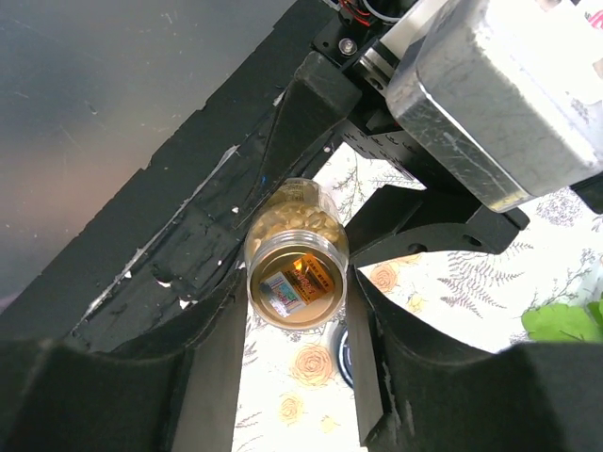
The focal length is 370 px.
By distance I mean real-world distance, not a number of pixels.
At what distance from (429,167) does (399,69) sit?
0.071m

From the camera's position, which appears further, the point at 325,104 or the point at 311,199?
the point at 311,199

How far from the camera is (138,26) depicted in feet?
1.233

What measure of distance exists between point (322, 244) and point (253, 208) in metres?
0.057

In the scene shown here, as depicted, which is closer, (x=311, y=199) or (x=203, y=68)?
(x=311, y=199)

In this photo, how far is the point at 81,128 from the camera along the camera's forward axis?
1.148 feet

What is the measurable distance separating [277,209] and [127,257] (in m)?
0.215

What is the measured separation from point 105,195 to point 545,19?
357 mm

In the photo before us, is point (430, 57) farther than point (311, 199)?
No

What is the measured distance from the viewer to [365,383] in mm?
105

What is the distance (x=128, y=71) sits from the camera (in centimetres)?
36.6

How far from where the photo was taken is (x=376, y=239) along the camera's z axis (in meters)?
0.182

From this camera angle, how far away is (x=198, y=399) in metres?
0.075

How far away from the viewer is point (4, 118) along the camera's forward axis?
0.343 metres

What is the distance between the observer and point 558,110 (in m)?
0.067

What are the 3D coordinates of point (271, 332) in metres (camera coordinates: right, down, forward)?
(-0.027, 0.093, 0.336)

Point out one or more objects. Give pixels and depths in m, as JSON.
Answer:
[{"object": "floral cloth", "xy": [311, 367], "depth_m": 0.335}, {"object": "bottle", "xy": [297, 235], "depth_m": 0.152}, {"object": "green leaf", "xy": [563, 322], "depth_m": 0.359}]

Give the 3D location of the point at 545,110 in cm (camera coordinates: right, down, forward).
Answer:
(4.5, -2.2, 6.7)
